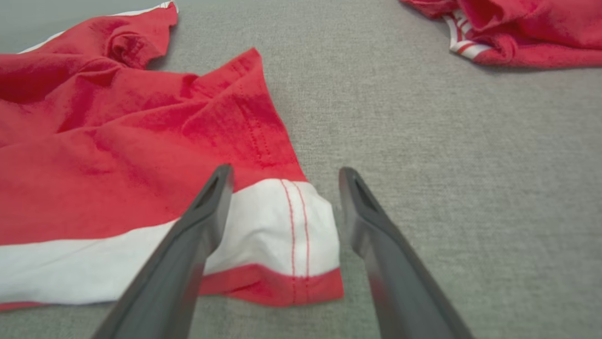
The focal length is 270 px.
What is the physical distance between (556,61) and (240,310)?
9.16 inches

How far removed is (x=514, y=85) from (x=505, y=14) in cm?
4.2

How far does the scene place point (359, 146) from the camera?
14.3 cm

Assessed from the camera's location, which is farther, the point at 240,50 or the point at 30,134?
the point at 240,50

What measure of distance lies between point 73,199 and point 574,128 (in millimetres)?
262

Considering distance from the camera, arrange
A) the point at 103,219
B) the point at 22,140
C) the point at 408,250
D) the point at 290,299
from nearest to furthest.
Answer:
the point at 408,250, the point at 290,299, the point at 103,219, the point at 22,140

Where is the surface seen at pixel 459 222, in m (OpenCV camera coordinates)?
(0.067, 0.022, 0.117)

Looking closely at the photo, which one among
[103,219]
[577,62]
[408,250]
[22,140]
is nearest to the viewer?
[408,250]

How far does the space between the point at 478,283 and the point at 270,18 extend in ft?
0.836

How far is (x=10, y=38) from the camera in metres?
0.319

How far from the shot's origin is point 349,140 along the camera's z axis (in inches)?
5.72

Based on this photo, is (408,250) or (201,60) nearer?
(408,250)

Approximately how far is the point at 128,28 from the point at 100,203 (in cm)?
15.8

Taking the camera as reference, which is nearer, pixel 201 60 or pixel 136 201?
pixel 136 201

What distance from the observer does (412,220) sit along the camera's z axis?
0.119m

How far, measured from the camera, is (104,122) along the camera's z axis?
0.158 m

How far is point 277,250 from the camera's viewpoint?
9.7 cm

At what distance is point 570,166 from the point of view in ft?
0.425

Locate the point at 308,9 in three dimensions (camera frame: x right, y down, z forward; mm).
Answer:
(8, -159, 262)

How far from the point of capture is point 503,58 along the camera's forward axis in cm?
16.3

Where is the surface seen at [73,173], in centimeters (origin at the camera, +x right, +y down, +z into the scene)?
(-12.0, 0.2, 13.5)

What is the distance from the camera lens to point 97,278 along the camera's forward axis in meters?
0.106
